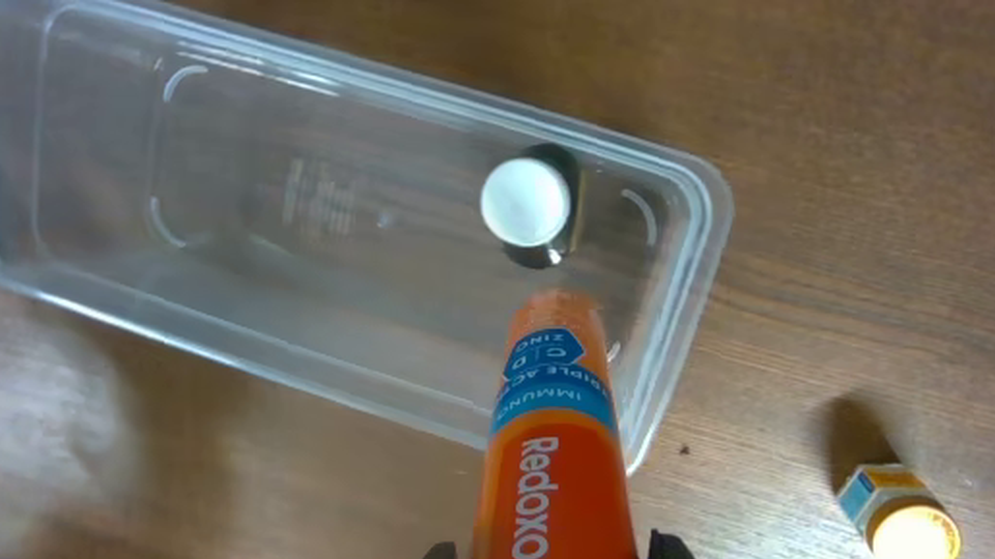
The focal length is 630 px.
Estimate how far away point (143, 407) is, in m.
0.399
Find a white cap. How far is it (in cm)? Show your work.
Position in the image: (524, 196)
Edges: (526, 157), (526, 246)
Size in the image = 246 - 157 = 89 px
Physical size ≈ 3.0 cm
Distance = focal length * physical size / size in the image = 630 * 3.0 / 89 = 21.2 cm
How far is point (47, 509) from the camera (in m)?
0.429
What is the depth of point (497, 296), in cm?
34.7
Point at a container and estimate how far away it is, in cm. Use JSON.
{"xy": [219, 176], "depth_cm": 35.6}
